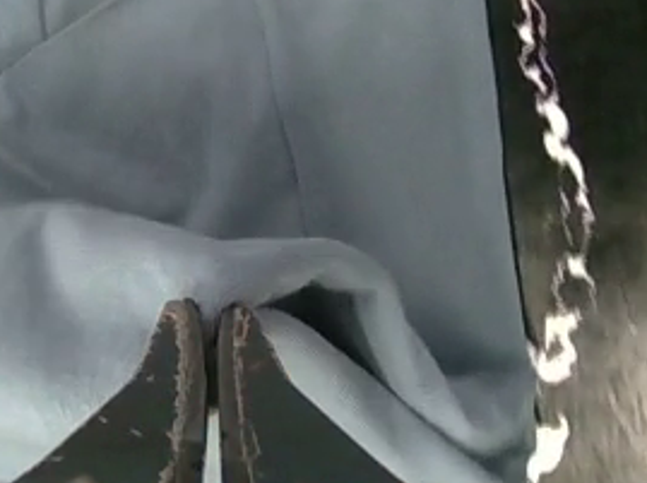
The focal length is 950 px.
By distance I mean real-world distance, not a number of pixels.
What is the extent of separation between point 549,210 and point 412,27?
0.227 ft

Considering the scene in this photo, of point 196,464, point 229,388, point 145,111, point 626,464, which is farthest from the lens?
point 145,111

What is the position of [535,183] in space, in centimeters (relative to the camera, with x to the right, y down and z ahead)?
(6.3, -1.8, 29.3)

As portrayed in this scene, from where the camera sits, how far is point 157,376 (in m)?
0.111

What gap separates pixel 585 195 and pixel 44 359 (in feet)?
0.570

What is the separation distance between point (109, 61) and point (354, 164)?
3.87 inches

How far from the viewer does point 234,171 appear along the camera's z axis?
323 mm

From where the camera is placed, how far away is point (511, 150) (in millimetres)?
293

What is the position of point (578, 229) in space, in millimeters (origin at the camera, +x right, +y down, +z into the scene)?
(76, -4, 292)

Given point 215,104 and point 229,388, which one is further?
point 215,104

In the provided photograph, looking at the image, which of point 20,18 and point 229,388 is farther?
point 20,18

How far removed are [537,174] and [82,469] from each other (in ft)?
0.755

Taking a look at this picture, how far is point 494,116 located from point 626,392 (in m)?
0.093

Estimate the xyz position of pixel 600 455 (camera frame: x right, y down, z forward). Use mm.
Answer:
(85, 66, 304)

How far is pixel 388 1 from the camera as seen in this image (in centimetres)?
29.0

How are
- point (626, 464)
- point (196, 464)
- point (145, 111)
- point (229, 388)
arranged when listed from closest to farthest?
point (196, 464)
point (229, 388)
point (626, 464)
point (145, 111)

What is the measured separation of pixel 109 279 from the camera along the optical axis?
0.582 ft

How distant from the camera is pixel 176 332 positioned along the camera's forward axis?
0.419ft

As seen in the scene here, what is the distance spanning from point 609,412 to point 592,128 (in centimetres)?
8.7

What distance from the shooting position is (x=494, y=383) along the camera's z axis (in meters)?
0.294

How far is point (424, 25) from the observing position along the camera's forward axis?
0.288 meters

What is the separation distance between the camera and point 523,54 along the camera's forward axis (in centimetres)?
28.6

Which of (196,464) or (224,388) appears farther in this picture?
(224,388)
